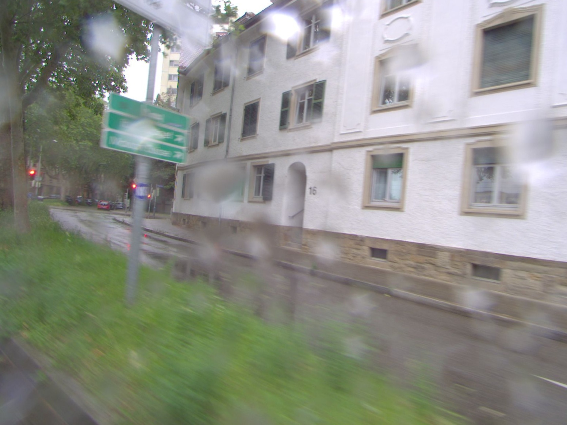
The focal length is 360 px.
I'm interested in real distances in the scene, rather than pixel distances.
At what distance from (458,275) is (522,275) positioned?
1.43 metres

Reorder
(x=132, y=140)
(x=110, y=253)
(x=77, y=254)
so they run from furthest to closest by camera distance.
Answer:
(x=110, y=253), (x=77, y=254), (x=132, y=140)

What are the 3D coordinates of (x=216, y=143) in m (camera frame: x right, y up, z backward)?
(-3.78, 3.74, -20.62)

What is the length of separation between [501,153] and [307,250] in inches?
281

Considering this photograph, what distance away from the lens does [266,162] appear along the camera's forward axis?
631 inches

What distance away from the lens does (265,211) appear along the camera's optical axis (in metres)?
15.9

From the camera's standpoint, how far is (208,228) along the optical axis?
792 inches

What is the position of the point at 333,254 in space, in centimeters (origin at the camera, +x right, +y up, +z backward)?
(172, -137, -1225)

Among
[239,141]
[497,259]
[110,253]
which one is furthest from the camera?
[239,141]

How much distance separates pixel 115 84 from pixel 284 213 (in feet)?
36.5

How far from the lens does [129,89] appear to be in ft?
13.6

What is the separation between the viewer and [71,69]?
12.5ft

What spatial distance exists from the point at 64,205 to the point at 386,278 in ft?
199

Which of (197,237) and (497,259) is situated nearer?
(497,259)

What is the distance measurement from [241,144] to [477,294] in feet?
43.0

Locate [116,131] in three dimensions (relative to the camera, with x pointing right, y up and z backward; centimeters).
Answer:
(-184, 86, -409)

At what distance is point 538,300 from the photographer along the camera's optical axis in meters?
7.36

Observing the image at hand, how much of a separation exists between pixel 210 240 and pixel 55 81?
38.6ft

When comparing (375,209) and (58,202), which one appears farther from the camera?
(58,202)

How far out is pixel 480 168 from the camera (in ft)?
30.9

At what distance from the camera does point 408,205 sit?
10.3m

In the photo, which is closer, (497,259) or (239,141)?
(497,259)

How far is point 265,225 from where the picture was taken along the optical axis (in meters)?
15.6
